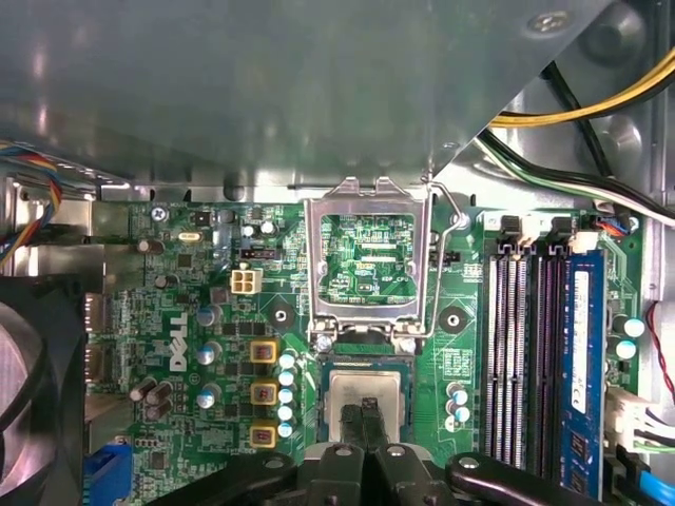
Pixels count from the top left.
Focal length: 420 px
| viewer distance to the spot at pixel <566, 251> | 164 mm |
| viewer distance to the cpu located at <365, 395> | 178 mm |
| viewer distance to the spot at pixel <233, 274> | 174 mm |
